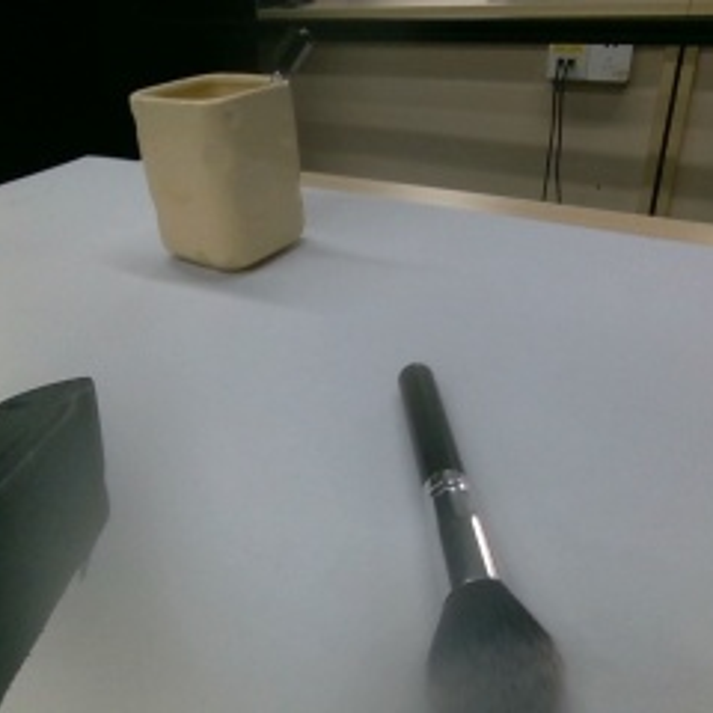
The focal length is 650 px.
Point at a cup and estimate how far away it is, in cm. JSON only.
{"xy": [218, 135], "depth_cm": 37.1}
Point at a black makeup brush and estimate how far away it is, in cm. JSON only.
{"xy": [491, 652], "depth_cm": 15.9}
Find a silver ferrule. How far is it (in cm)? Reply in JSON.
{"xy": [461, 536], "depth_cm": 20.1}
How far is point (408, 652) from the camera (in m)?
0.19
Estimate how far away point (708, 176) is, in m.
1.40
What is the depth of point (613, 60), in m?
1.35
